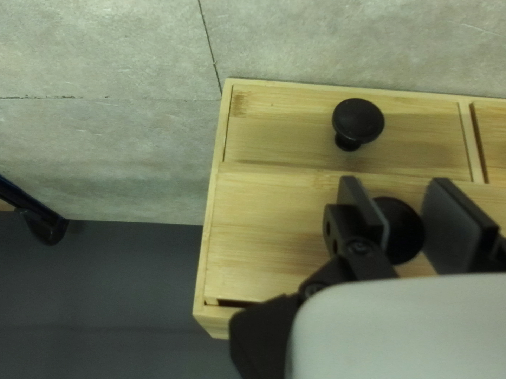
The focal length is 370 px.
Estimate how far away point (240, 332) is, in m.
0.096
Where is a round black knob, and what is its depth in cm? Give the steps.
Position in the image: (402, 231)
Opposite edges: (395, 198), (409, 260)
Size in the image = √((409 - 395)² + (260 - 198)²) = 64 px
Physical size ≈ 2.8 cm
Depth = focal length × physical size / size in the image = 370 × 2.8 / 64 = 16.2 cm
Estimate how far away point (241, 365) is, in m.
0.095
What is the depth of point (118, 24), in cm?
23.3
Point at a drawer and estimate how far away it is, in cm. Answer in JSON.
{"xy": [272, 231], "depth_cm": 18.7}
